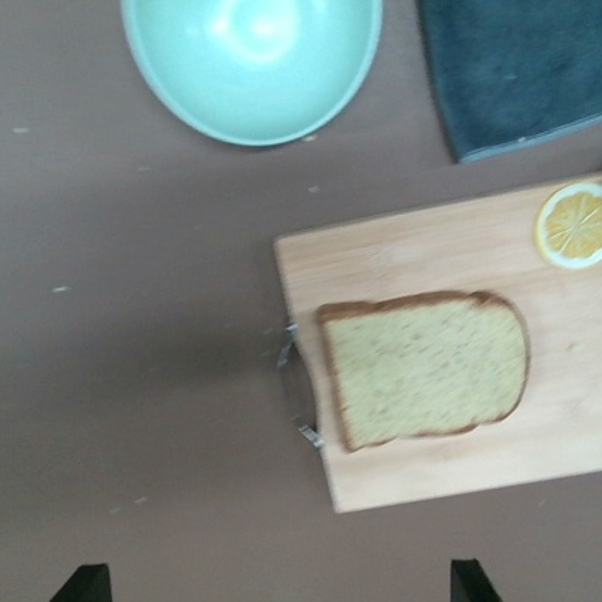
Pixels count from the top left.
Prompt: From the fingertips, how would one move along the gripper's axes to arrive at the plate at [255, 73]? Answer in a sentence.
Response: Relative to the jaws and in their own frame, the plate at [255, 73] is 1.0 inches to the left, 8.3 inches up and 8.2 inches forward.

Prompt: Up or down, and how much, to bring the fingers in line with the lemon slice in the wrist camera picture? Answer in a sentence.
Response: To bring the jaws onto the lemon slice vertically in the wrist view, the gripper should travel 4.9 inches up.

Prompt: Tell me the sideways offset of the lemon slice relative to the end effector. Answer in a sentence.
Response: The left-right offset of the lemon slice with respect to the end effector is 7.4 inches to the right.

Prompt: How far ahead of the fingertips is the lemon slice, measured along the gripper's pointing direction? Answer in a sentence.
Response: Counting only the direction the gripper points, the lemon slice is ahead of the jaw tips by 9.4 inches.

